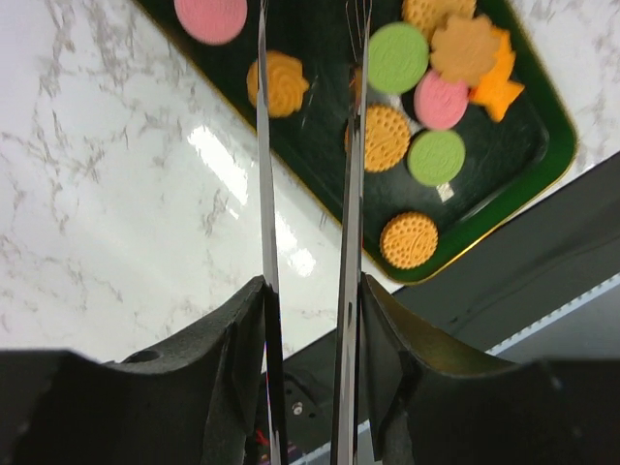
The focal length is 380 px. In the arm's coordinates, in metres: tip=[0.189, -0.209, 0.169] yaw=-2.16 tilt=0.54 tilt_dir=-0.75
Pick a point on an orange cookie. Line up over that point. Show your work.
Orange cookie: at (410, 237)
Where the gripper would land: (294, 189)
Error right in the picture ≈ 0.092 m
Error up in the picture ≈ -0.039 m
Picture right, in the arm's axes = (cos(yaw), sin(yaw)) = (cos(-2.16), sin(-2.16)) = (-0.556, -0.831)
Picture up, in the arm's axes = (-sin(yaw), cos(yaw)) = (0.831, -0.556)
Move = error right * picture right + error up * picture up = 0.092 * (-0.556, -0.831) + (-0.039) * (0.831, -0.556) = (-0.084, -0.055) m
Target = tip + move = (0.189, -0.209) + (-0.084, -0.055) = (0.105, -0.264) m
Distance to move = sqrt((-0.084)^2 + (-0.055)^2) = 0.100 m
Lined up before the move (within 0.02 m)? 0.100 >= 0.02, so no
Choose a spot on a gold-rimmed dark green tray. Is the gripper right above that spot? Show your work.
Gold-rimmed dark green tray: at (519, 155)
Where the gripper would land: (294, 189)
Error right in the picture ≈ 0.183 m
Error up in the picture ≈ 0.024 m
Picture right, in the arm's axes = (cos(yaw), sin(yaw)) = (cos(-2.16), sin(-2.16)) = (-0.556, -0.831)
Picture up, in the arm's axes = (-sin(yaw), cos(yaw)) = (0.831, -0.556)
Move = error right * picture right + error up * picture up = 0.183 * (-0.556, -0.831) + 0.024 * (0.831, -0.556) = (-0.082, -0.165) m
Target = tip + move = (0.189, -0.209) + (-0.082, -0.165) = (0.107, -0.374) m
Distance to move = sqrt((-0.082)^2 + (-0.165)^2) = 0.184 m
Lined up (within 0.02 m)? 0.184 >= 0.02, so no
